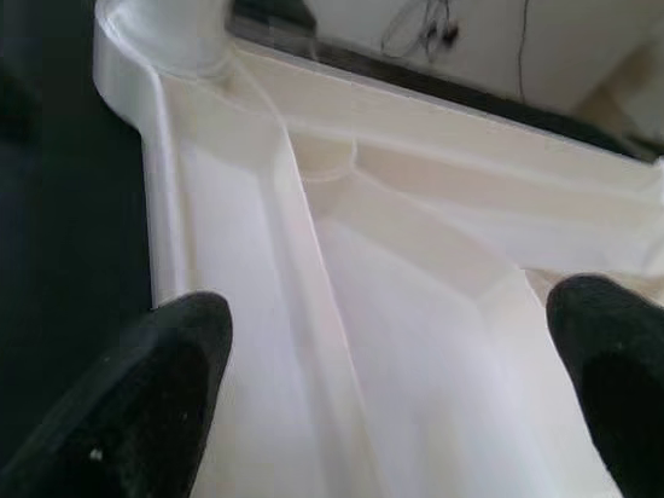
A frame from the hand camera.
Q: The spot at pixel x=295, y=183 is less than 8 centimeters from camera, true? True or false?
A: False
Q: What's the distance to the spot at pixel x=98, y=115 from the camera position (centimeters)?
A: Approx. 18 centimeters
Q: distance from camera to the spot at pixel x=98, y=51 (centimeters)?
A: Approx. 20 centimeters
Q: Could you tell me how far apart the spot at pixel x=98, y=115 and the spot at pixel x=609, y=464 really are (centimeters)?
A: Approx. 19 centimeters
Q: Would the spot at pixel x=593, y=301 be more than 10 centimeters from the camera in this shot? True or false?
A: False
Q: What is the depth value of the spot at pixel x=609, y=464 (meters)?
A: Approx. 0.08 meters
